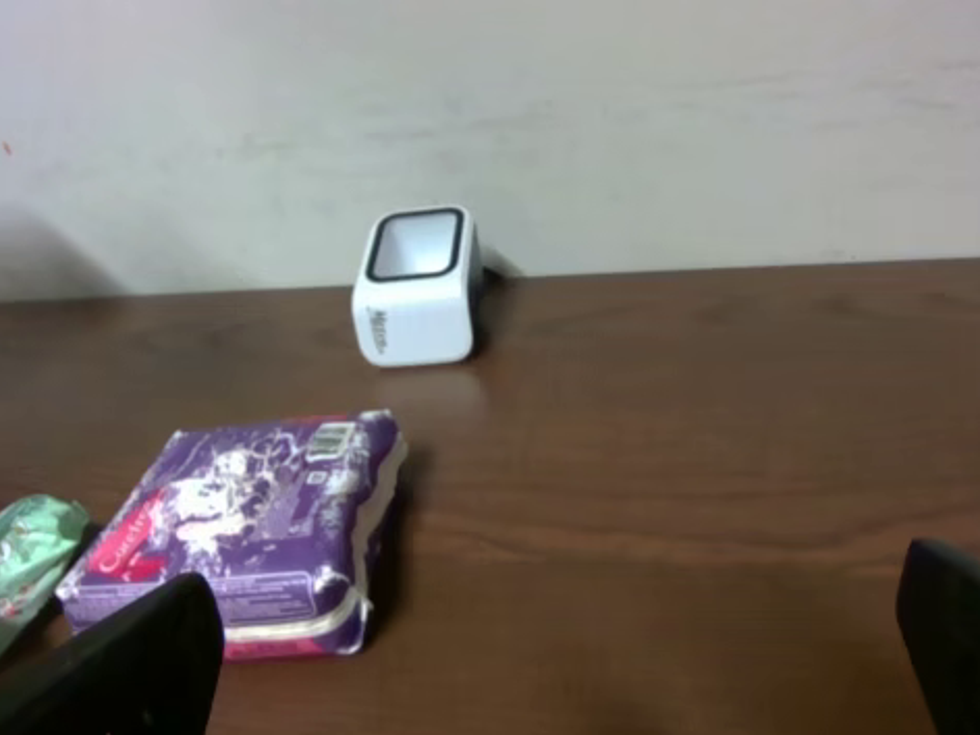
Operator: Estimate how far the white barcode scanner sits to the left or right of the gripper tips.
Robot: 92 millimeters to the left.
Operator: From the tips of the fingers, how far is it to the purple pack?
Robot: 242 millimeters.
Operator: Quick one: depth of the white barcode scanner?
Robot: 494 millimeters.
